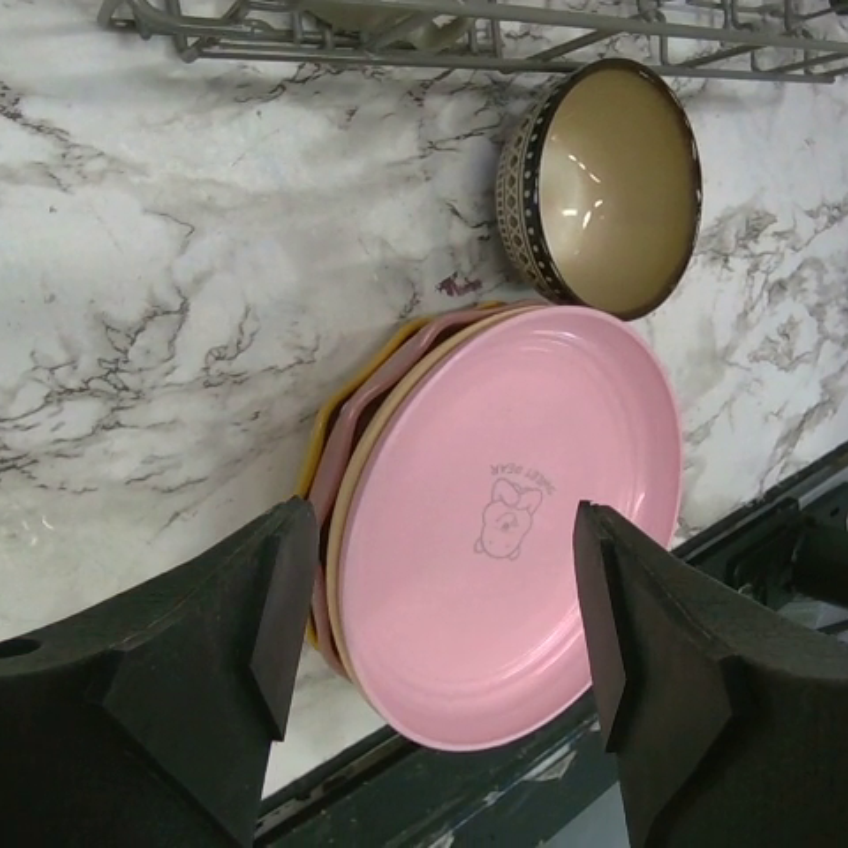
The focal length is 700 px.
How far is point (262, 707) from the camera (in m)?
0.110
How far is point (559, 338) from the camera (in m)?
0.297
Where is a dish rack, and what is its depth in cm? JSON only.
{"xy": [723, 39], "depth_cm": 28.0}
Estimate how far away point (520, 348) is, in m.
0.289
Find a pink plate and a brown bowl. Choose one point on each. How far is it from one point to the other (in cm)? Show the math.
Pink plate: at (550, 414), depth: about 31.7 cm
Brown bowl: at (601, 168), depth: about 35.0 cm
Offset in the image plane: about 12.9 cm
Depth offset = 35.0 - 31.7 = 3.3 cm
Total distance = sqrt(offset in the image plane^2 + depth offset^2) = sqrt(12.9^2 + 3.3^2) = 13.3 cm
